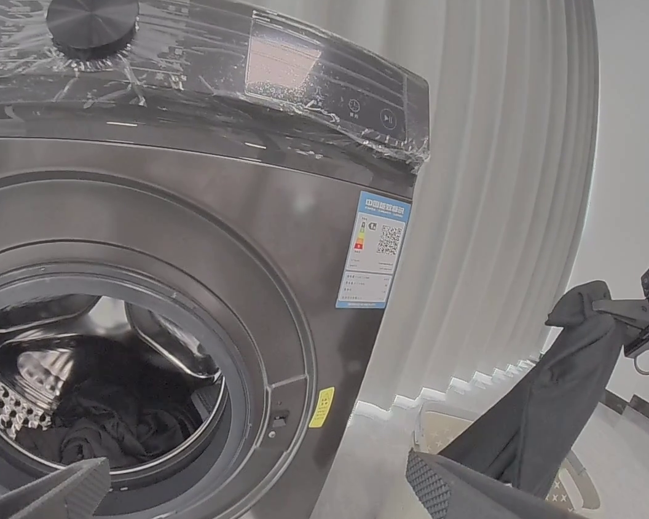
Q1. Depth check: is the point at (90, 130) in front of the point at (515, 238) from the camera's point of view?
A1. Yes

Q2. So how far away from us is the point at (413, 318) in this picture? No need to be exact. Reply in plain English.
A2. From the viewpoint of this photo, the point at (413, 318) is 42 inches away.

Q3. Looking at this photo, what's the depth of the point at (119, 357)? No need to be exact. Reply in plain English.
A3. The point at (119, 357) has a depth from the camera of 18 inches.

